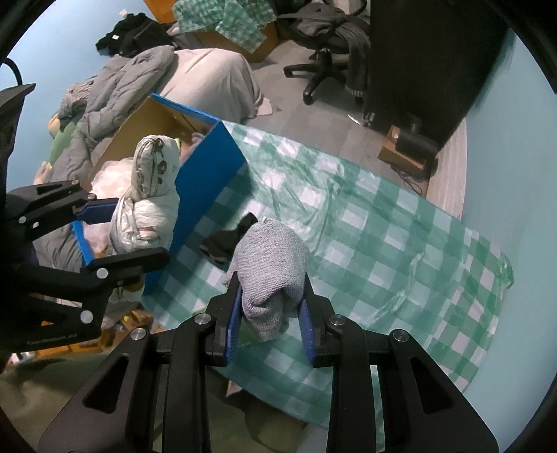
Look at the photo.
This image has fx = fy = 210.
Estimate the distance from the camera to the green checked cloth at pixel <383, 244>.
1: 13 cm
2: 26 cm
2: 26 cm

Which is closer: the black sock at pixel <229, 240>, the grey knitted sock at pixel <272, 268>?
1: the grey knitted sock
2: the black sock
1: the grey knitted sock

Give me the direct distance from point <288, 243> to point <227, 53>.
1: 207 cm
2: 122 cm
2: 122 cm

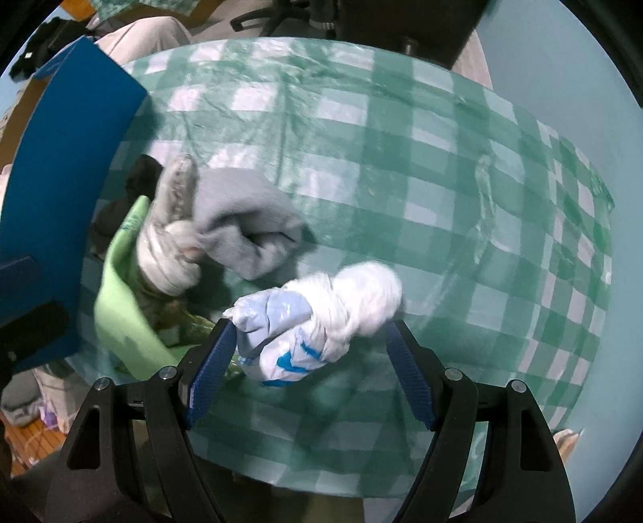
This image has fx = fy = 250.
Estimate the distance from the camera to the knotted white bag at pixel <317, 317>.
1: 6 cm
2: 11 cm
2: 11 cm

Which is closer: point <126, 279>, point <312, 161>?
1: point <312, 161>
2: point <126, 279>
2: point <126, 279>

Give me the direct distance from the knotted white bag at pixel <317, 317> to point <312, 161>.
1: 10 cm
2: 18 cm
1: 10 cm

